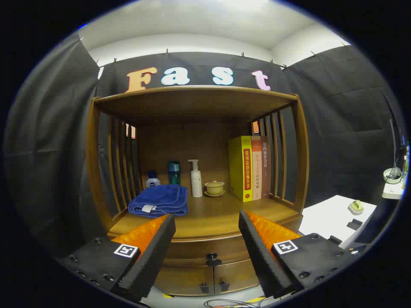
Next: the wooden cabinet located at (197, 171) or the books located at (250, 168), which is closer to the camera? The books.
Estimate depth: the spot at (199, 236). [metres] ~0.288 metres.
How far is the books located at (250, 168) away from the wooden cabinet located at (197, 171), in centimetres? ~23.0 centimetres.
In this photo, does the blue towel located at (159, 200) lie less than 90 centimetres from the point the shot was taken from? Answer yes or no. Yes.
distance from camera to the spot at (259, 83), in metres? ~1.124 metres.
